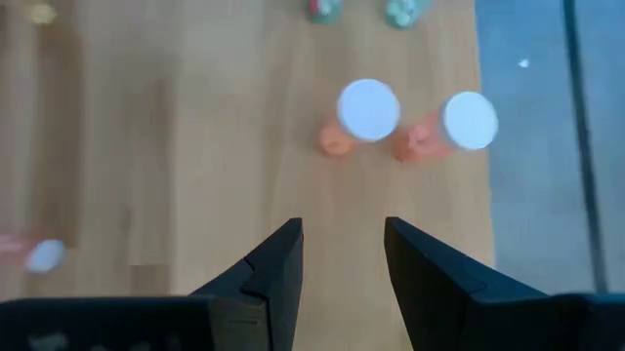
> Report x, y, z in cm for the pink bottle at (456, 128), relative to the camera, with axes x right, y up, z backward.
(6.0, 2.1, -13.7)
